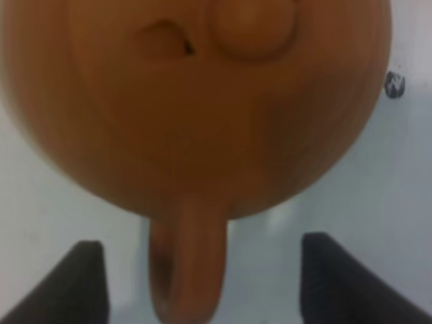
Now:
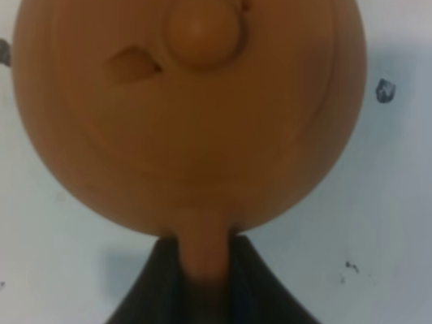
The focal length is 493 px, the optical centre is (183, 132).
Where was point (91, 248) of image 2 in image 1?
hidden
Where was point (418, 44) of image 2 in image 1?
[424, 30]
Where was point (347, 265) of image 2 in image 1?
hidden
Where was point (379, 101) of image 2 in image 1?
[388, 96]
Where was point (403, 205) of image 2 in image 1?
[428, 215]
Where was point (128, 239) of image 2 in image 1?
[115, 280]
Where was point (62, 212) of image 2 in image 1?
[33, 252]
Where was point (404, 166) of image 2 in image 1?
[424, 169]
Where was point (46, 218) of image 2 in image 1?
[15, 262]
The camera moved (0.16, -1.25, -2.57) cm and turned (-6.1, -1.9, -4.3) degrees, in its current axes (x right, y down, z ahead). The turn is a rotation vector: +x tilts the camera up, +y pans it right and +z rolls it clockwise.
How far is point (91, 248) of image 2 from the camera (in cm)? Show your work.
Same point in image 1: hidden, so can't triangulate
Depth ≈ 19.2 cm
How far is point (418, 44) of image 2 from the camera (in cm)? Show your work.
Same point in image 1: (424, 30)
Lens distortion: small
Corrected for the turn = (424, 30) rotated by (6.1, 1.9, 4.3) degrees = (461, -8)
Parallax in y = -8 - 44 = -52 px
Pixels from centre = -8 - 132 = -140 px
Depth = (focal length × move down - pixels from centre × move ahead) / parallax = (493 × (-1.25) - (-140) × (-2.57)) / (-52) = (-616.25 - 359.8) / (-52) = -976.05 / (-52) = 18.8 cm
